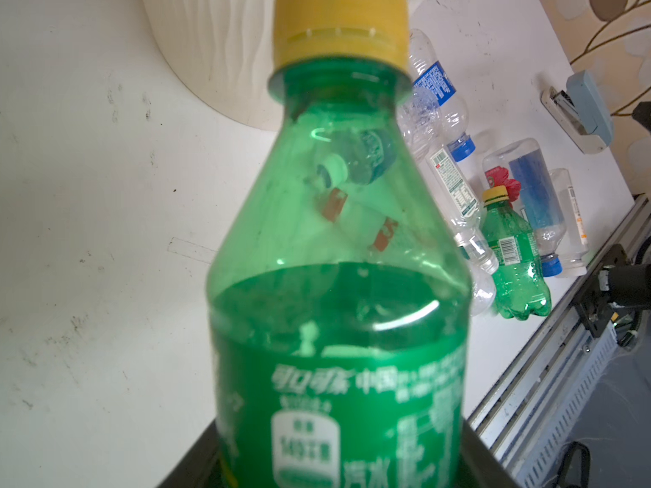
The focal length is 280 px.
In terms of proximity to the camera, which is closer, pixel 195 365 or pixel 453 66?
pixel 195 365

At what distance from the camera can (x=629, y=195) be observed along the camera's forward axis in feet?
1.824

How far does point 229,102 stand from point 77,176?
0.439 ft

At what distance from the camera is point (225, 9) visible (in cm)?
17.7

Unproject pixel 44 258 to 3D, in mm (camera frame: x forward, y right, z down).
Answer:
(221, -207, 10)

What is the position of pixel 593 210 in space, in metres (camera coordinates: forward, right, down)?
(0.498, 0.495, -0.057)

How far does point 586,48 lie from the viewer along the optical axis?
0.577 m

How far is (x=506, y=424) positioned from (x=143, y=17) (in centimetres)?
57.6

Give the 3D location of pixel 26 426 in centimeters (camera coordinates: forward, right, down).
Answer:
(20.2, -20.1, 11.5)

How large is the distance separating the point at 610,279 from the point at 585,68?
45.4 centimetres

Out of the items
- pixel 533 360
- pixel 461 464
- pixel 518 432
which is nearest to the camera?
pixel 461 464

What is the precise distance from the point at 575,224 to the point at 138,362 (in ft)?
1.737

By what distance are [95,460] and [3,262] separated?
5.78 inches

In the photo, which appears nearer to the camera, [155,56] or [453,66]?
[155,56]

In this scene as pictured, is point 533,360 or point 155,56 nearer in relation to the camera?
point 155,56

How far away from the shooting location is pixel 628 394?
1.422ft

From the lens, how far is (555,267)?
0.370 meters

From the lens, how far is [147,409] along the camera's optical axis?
0.225 meters

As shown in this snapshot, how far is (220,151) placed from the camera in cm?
28.0

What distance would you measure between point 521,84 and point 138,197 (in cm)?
60.0

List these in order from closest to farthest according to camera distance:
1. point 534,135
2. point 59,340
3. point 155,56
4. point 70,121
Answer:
point 59,340 → point 70,121 → point 155,56 → point 534,135

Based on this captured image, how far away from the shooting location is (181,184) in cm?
26.2

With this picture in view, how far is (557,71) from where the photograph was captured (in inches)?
21.08
